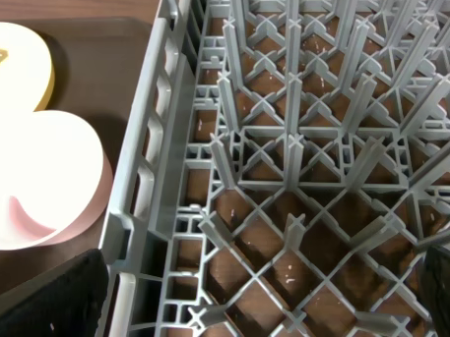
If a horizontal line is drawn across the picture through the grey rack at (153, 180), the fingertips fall below it.
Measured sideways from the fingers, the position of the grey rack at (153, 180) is 8 centimeters to the left.
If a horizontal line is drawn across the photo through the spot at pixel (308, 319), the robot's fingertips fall above it.
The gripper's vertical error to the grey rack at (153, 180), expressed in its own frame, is 4 centimeters down.
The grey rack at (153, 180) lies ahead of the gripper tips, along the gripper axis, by 13 centimeters.
